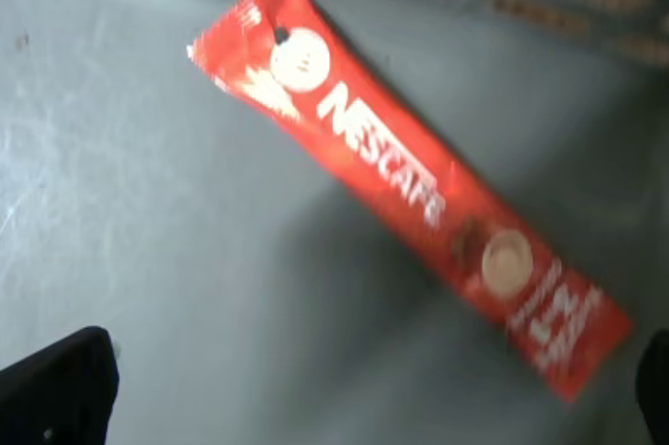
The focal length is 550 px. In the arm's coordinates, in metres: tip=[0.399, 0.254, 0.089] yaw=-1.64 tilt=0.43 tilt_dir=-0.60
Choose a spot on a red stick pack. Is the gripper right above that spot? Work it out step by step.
Red stick pack: pixel (271, 52)
Where the gripper would land: (317, 262)
Offset right in the image ≈ -0.013 m
Offset up in the image ≈ 0.059 m
Image right, in the arm's axes = (cos(yaw), sin(yaw)) = (cos(-1.64), sin(-1.64)) = (-0.069, -0.998)
Image up, in the arm's axes = (-sin(yaw), cos(yaw)) = (0.998, -0.069)
Move = offset right × image right + offset up × image up = -0.013 × (-0.069, -0.998) + 0.059 × (0.998, -0.069) = (0.060, 0.009) m
New position = tip + move = (0.399, 0.254) + (0.060, 0.009) = (0.459, 0.263) m
Length of the move = √(0.060² + 0.009²) = 0.061 m
Lined up (within 0.02 m)? 0.061 ≥ 0.02, so no
